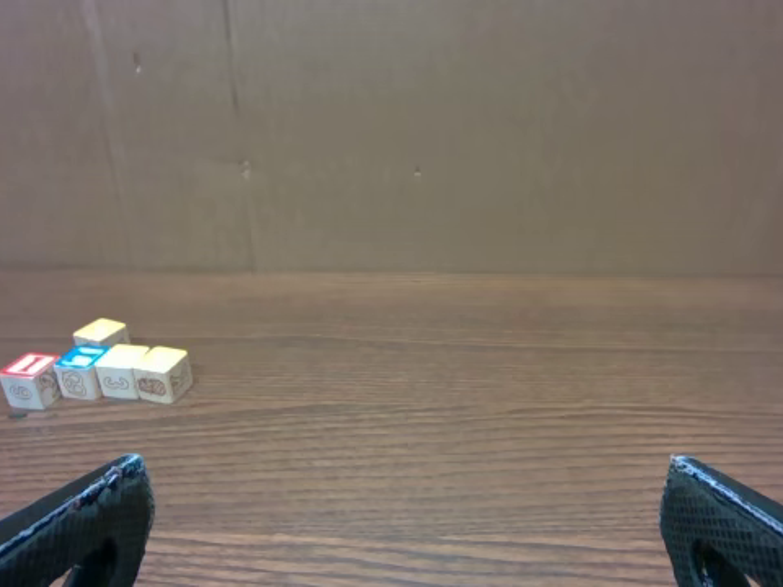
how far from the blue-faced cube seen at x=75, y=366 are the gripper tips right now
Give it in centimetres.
39.3 cm.
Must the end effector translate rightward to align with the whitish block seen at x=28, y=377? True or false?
False.
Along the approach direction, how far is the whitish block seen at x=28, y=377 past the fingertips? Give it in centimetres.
25.1 cm.
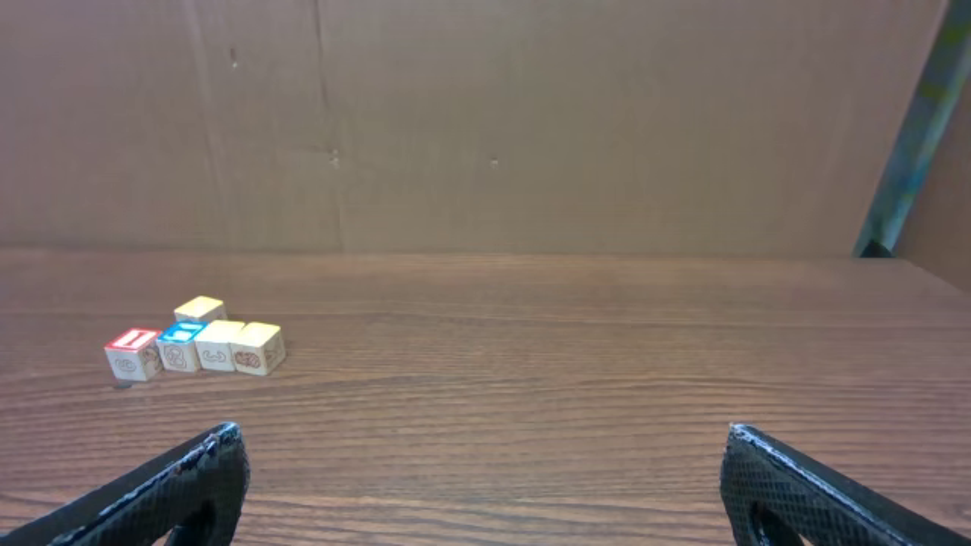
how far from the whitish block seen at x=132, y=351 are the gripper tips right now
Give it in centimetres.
40.2 cm.
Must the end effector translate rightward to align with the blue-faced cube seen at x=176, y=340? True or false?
False.
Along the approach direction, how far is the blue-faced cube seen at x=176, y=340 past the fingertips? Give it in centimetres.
26.5 cm.
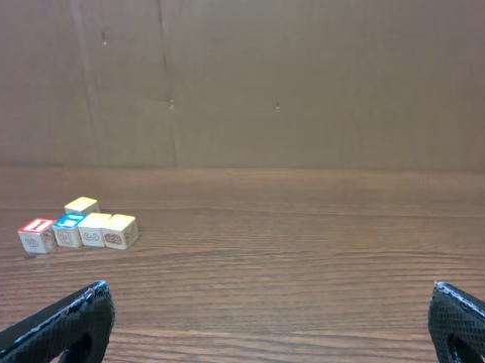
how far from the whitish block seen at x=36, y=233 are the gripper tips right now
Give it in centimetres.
40.2 cm.
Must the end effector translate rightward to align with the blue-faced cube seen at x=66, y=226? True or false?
False.
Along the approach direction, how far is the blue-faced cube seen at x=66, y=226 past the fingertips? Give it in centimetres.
26.5 cm.
